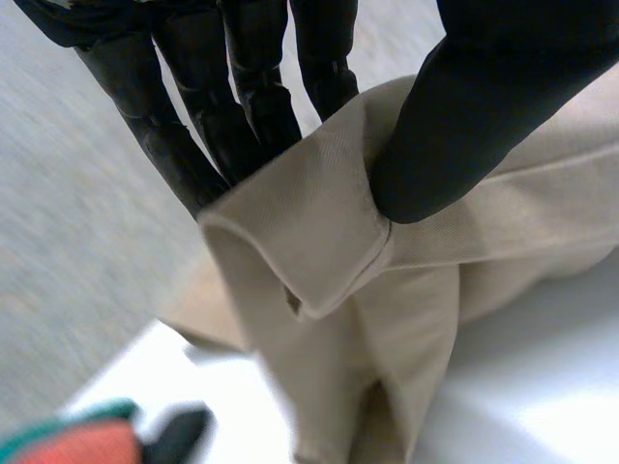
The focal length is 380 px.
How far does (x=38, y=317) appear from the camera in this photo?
20.01 inches

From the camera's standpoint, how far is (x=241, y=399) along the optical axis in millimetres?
318

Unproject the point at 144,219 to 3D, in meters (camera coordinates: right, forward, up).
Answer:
(-0.248, 0.567, 0.023)

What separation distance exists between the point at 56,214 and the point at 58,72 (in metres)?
0.187

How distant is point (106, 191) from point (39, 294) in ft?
0.536

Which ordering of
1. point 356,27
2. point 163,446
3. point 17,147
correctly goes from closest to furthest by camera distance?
point 163,446, point 17,147, point 356,27

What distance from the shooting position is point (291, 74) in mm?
667

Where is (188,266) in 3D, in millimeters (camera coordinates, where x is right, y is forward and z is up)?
(-194, 603, -50)

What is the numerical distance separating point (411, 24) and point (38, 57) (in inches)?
26.87

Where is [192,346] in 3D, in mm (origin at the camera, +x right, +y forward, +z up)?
(-134, 431, -127)

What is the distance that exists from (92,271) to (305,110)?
43.5 cm

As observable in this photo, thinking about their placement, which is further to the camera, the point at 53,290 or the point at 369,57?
the point at 369,57

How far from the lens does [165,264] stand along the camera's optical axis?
58.7 cm

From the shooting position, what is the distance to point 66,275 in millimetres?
521

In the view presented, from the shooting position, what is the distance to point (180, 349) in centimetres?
44.4

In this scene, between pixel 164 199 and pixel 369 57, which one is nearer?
pixel 164 199

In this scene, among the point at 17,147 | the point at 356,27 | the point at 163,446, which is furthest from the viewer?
the point at 356,27

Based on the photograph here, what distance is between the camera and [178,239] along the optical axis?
593 millimetres

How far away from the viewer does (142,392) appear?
41.2 centimetres

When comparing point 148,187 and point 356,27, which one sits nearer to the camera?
point 148,187

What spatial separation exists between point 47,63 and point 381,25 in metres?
0.589

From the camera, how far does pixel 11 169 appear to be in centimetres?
48.0

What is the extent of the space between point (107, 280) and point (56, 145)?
0.646ft
